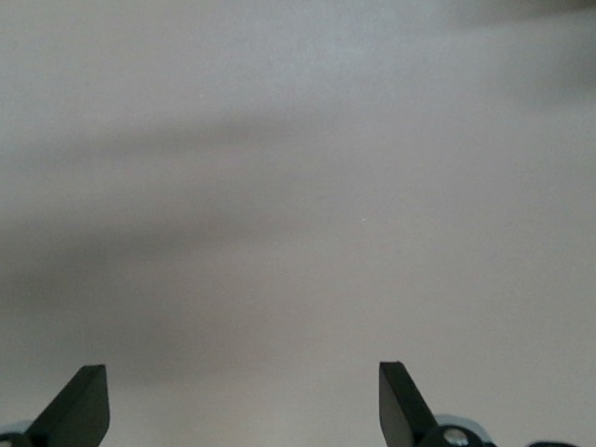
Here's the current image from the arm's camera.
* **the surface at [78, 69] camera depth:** 47.3cm
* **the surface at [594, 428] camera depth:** 65.4cm
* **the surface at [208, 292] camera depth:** 56.1cm
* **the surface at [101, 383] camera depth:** 15.4cm
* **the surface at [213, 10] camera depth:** 46.3cm
